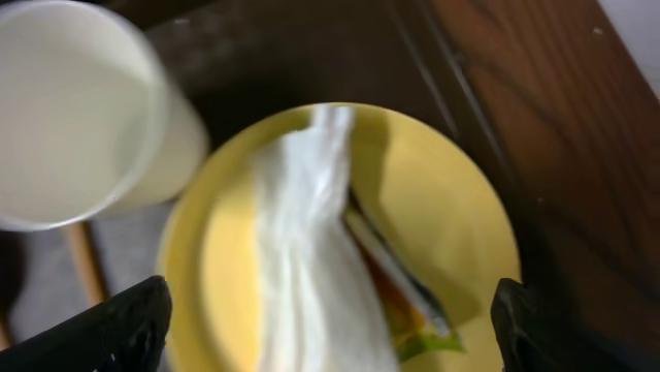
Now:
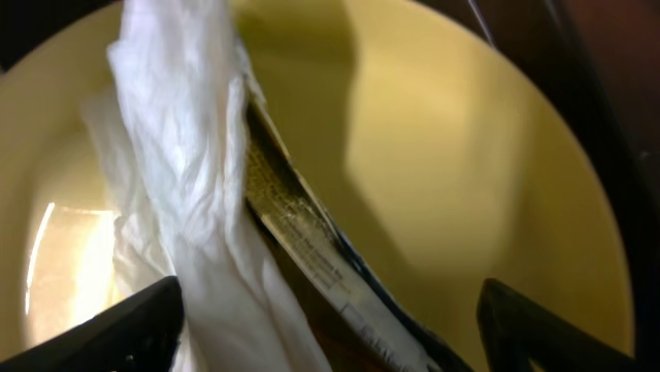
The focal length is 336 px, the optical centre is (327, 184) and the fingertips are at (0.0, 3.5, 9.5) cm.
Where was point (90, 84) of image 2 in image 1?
[255, 146]
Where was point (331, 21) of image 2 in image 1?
[376, 120]
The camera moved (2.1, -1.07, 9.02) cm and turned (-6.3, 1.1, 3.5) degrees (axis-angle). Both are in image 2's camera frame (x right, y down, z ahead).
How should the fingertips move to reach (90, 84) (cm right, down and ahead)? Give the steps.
Match in image 1: (255, 146)
Lens distortion: small
Without the rotation = (255, 146) rotated by (6.3, -1.1, -3.5) degrees = (243, 113)
Disparity in x = 243 - 90 = 153 px
Pixels from centre = 243 - 327 = -84 px
Depth = (focal length * move right - pixels from centre * move ahead) / disparity = (336 * 2.1 - (-84) * 9.02) / 153 = (705.6 - (-757.68)) / 153 = 1463.28 / 153 = 9.6 cm
Right of the camera = (x - centre x) * depth / focal length = (90 - 327) * 9.6 / 336 = -6.8 cm
Down from the camera = (y - centre y) * depth / focal length = (84 - 184) * 9.6 / 336 = -2.9 cm
From the fingertips = (right, down, depth) - fingertips = (-6.8, -2.9, 9.6) - (0.0, 3.5, 9.5) = (-6.8, -6.4, 0.1) cm
Between the fingers? no
